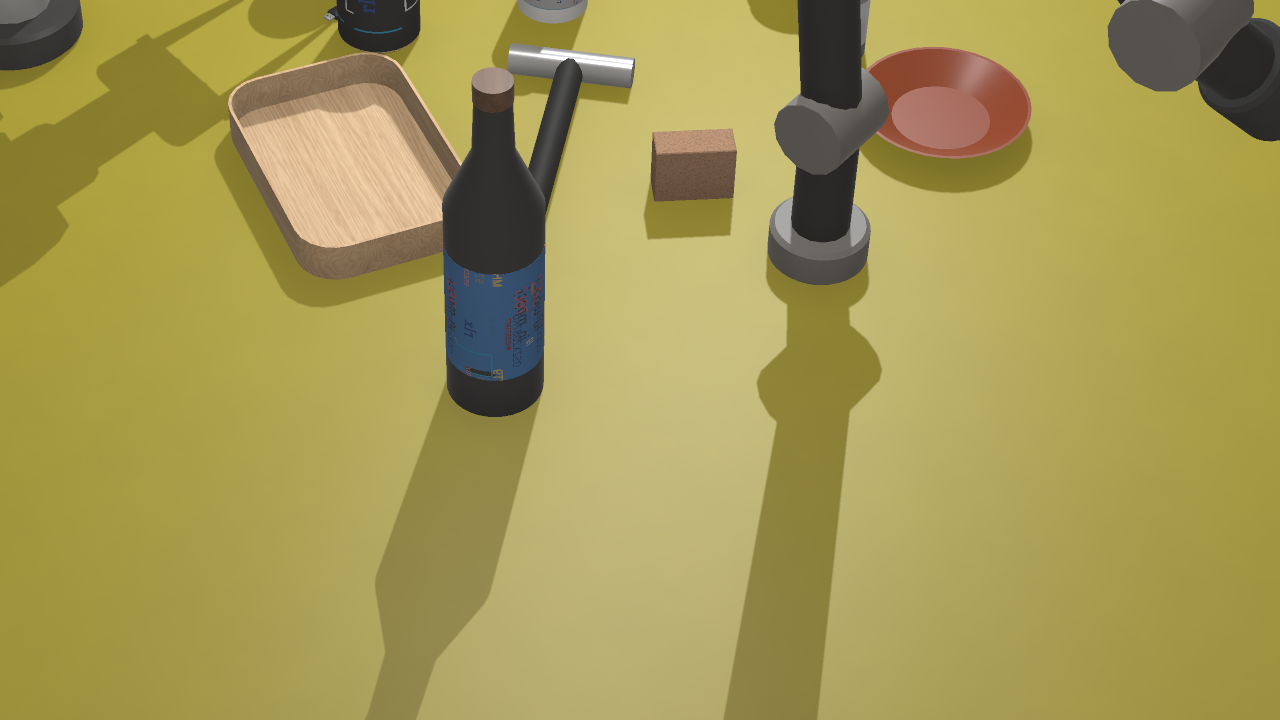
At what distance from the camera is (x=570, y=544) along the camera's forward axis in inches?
76.54

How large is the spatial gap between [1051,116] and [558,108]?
1.433 feet

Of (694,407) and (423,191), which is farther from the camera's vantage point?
(423,191)

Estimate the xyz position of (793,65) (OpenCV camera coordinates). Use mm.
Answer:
(138, -264, 2360)

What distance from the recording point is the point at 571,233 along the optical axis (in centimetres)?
218.9

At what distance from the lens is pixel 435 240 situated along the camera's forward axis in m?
2.15

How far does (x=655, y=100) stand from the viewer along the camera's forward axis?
2.32 m

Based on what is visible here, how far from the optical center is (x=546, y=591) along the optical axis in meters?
1.91

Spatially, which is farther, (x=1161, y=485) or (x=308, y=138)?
(x=308, y=138)

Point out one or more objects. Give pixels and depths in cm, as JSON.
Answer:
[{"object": "tray", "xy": [346, 162], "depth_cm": 224.0}, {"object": "bottle", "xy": [494, 263], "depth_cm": 192.2}]

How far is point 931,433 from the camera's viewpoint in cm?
203.8

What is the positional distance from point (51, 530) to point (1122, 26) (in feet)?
2.85

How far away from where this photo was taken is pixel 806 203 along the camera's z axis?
211.7 centimetres

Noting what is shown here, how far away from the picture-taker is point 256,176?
7.243ft

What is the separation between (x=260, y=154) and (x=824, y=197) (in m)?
0.49

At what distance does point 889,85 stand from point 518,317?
0.52m

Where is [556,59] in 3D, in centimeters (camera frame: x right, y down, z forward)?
(-7.4, -26.5, 231.6)

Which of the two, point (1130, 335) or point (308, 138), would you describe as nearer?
point (1130, 335)
